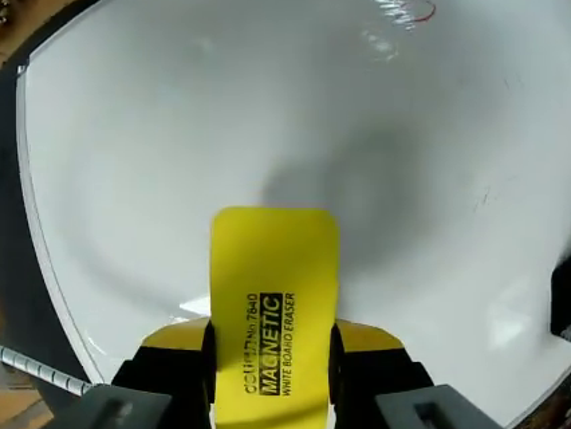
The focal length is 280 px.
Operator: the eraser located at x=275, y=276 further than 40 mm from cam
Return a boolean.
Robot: True
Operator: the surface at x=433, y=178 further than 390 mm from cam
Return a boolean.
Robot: False
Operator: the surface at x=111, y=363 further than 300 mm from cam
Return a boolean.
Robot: False
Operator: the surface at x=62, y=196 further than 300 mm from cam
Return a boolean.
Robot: False
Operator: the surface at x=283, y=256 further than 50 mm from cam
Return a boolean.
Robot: True
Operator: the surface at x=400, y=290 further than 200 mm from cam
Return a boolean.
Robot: False
